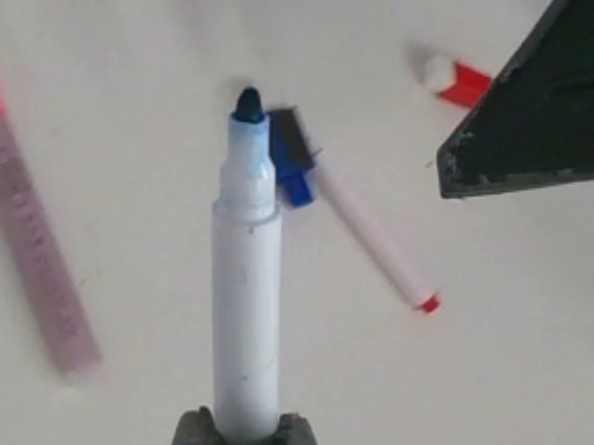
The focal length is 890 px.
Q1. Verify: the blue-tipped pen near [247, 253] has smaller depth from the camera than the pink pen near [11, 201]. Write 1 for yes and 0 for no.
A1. 1

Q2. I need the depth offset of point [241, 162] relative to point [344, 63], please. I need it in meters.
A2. -0.245

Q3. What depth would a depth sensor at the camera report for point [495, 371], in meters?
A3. 0.345

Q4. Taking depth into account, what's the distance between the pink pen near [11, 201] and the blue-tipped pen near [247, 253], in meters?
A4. 0.159

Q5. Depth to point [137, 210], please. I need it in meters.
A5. 0.277

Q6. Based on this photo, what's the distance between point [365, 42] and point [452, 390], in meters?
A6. 0.140

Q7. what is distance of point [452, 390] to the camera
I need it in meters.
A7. 0.329

